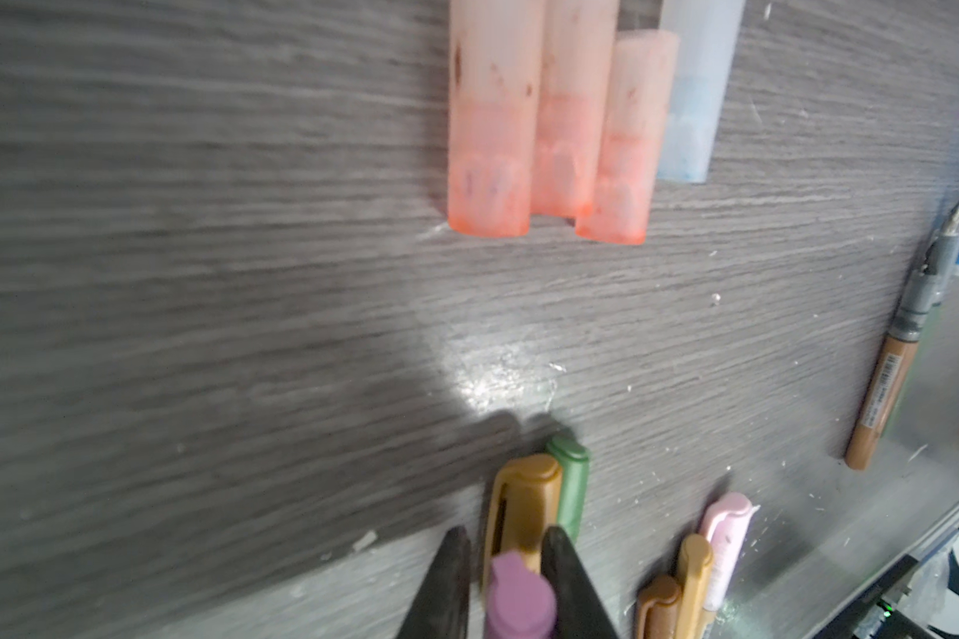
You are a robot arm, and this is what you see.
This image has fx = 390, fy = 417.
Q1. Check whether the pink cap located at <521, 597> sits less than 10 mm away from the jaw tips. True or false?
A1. false

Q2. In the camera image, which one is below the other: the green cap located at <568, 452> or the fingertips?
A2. the fingertips

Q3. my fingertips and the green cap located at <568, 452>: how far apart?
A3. 29 mm

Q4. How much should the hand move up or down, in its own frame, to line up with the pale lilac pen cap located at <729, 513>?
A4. 50 mm down

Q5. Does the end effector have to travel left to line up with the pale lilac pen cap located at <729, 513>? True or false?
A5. false

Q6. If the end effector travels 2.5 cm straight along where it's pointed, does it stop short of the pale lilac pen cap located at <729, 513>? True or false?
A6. true

